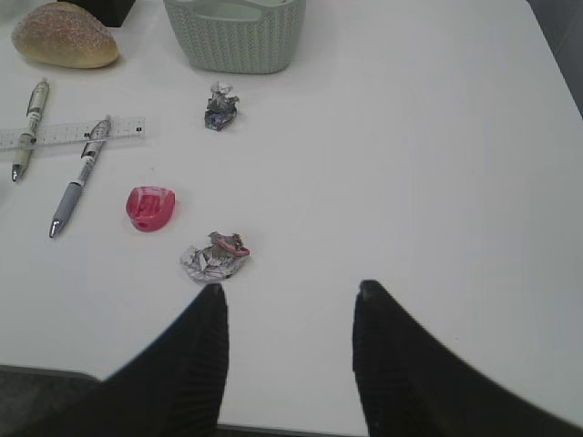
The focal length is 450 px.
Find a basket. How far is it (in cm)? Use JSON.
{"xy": [250, 36], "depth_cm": 47.3}
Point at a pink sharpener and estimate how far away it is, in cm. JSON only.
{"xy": [150, 204], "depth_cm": 38.9}
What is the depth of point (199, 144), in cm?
45.7
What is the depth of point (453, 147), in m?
0.460
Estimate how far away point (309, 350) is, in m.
0.333
